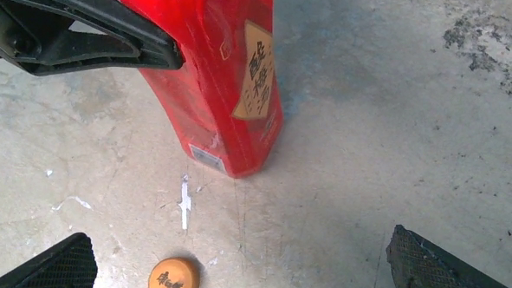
In a sideways sweep starting at the far right edge of the camera view, does the gripper line up with the orange cap @ (173, 283) after or before its current spot?
after

After a quarter turn to the left, which edge would the orange cap @ (173, 283) be closer to, the top or bottom?
bottom

After a quarter turn clockwise of the image, which of the orange cap @ (173, 283) or the red bottle @ (228, 58) lies closer to the left edge?
the orange cap

A curtain is lowered over the photo from its top edge. Which of the orange cap @ (173, 283) or the red bottle @ (228, 58) gets covered first?
the red bottle

